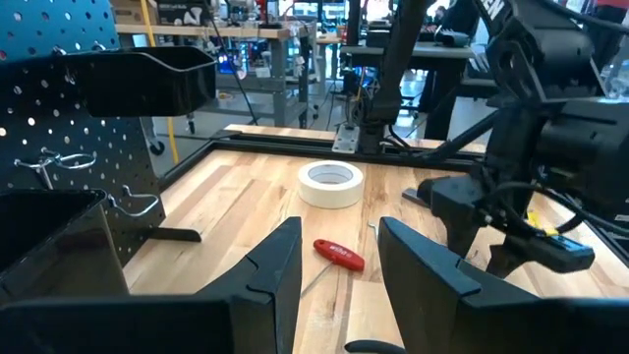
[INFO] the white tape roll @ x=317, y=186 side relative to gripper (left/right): left
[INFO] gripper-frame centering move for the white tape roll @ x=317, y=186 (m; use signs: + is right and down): (-0.010, 0.137)
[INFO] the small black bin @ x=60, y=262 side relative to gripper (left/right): left
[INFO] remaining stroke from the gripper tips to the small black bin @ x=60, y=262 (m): 0.057
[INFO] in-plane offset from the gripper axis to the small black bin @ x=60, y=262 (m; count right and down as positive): (-0.158, 0.051)
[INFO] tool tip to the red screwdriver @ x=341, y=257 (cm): 31.9
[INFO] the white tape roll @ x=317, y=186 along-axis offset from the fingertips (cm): 40.5
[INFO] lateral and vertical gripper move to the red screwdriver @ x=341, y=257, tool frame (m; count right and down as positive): (0.021, 0.181)
